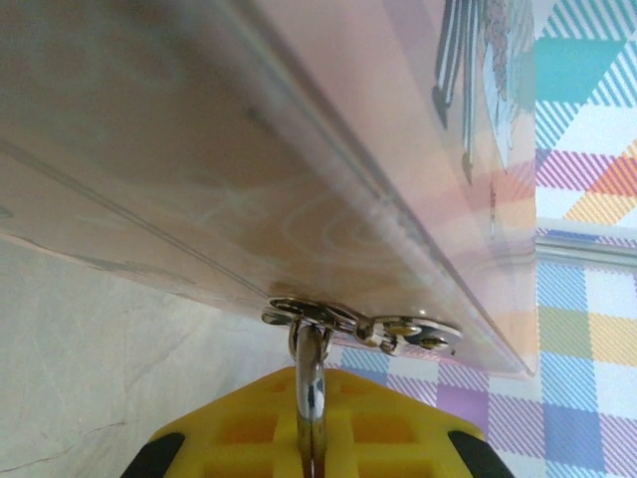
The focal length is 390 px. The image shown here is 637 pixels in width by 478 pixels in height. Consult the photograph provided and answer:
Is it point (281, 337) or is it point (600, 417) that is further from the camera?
point (600, 417)

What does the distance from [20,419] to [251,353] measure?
0.901 ft

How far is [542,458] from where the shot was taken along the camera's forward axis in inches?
24.47

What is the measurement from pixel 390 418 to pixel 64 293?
0.127 metres

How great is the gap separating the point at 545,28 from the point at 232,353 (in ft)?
1.530

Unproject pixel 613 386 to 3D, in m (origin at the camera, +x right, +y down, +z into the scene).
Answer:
(0.513, 0.250, 0.660)

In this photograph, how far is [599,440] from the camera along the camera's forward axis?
0.626 meters

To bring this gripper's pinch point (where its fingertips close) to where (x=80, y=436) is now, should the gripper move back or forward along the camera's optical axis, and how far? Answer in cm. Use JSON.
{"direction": "forward", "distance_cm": 6.7}

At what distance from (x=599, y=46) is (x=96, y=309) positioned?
1.776ft

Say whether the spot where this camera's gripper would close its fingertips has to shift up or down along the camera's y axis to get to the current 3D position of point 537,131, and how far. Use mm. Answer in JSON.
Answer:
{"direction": "up", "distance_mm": 188}

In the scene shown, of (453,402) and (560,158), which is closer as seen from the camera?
(560,158)

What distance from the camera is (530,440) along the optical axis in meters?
0.635

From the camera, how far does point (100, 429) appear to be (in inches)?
6.80

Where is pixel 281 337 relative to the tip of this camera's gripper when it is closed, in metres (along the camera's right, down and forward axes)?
(-0.043, 0.095, 0.433)

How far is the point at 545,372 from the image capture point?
26.80 inches

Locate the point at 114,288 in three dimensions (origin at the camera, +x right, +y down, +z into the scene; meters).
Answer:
(-0.086, 0.021, 0.169)

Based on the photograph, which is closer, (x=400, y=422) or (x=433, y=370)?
(x=400, y=422)

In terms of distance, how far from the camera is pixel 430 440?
2.34 inches

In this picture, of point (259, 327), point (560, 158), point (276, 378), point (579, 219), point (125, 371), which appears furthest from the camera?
point (579, 219)

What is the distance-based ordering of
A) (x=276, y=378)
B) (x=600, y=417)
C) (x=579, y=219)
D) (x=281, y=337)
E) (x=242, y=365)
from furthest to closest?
1. (x=579, y=219)
2. (x=600, y=417)
3. (x=281, y=337)
4. (x=242, y=365)
5. (x=276, y=378)

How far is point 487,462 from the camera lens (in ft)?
0.178

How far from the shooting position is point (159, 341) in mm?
213

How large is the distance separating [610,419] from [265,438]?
2.623 feet

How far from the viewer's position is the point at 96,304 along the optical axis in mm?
159

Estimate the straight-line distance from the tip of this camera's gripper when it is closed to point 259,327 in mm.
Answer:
331

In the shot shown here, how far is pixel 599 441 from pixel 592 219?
37.1cm

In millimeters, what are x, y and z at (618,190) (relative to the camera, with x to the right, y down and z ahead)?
(488, -79, 617)
